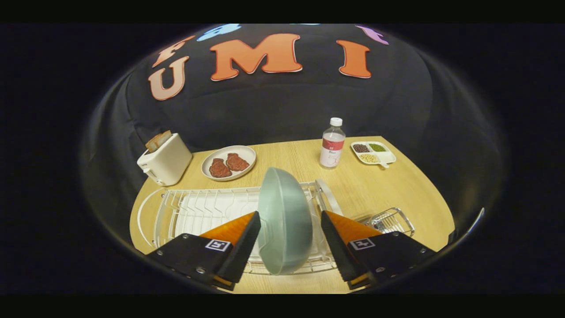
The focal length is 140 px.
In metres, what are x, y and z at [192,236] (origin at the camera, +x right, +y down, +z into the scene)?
(-0.066, 0.058, 0.073)

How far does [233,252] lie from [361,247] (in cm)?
8.1

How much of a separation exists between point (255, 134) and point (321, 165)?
1.061 feet

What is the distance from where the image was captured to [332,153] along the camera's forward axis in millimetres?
372

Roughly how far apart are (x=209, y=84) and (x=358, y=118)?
63.7 cm

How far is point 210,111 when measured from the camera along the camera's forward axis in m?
0.503

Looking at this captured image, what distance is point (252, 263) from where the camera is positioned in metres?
0.214

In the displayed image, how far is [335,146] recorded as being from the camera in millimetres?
352

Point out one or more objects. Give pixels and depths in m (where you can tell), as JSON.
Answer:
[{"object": "plate", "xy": [284, 221]}, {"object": "matt pale wood-grain table", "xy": [375, 185], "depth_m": 0.355}, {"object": "white coated-wire rack", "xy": [207, 207]}]

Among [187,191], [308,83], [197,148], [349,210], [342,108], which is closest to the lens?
[349,210]

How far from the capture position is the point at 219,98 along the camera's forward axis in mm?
468

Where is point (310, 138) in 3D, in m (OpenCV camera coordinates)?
(0.104, -0.129, 0.604)

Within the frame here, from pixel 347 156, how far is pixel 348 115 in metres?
0.221

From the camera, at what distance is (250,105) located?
1.645 ft

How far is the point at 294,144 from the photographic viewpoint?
0.548 metres

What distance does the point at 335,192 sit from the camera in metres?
0.348

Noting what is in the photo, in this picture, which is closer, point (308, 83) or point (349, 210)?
point (349, 210)

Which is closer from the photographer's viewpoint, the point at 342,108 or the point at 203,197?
the point at 203,197
